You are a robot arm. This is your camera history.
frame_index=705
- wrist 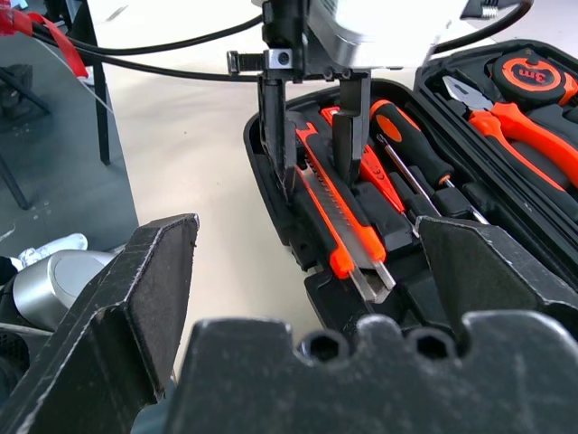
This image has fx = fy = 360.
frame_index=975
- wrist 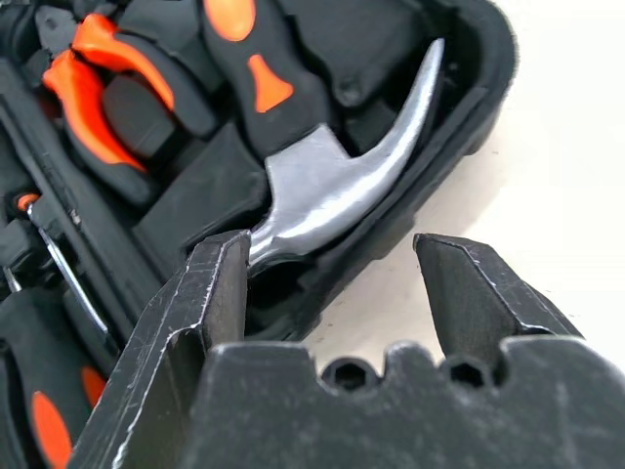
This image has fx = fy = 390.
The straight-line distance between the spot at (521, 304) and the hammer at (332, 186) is 0.062 m.
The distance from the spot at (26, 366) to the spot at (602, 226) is 0.202 m.
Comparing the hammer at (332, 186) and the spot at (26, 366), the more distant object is the spot at (26, 366).
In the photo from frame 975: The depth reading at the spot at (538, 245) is 0.118 m.
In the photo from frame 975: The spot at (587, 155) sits 0.121 m from the camera.
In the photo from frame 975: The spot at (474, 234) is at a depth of 0.125 m.
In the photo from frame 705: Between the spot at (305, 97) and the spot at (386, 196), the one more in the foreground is the spot at (386, 196).
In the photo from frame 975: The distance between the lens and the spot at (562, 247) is 0.116 m.
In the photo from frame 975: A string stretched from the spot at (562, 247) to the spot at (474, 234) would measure 0.025 m.
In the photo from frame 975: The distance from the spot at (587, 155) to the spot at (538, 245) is 0.033 m.
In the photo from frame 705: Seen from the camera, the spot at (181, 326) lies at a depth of 0.083 m.
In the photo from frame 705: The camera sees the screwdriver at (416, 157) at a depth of 0.245 m.
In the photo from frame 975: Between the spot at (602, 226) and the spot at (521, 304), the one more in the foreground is the spot at (521, 304).
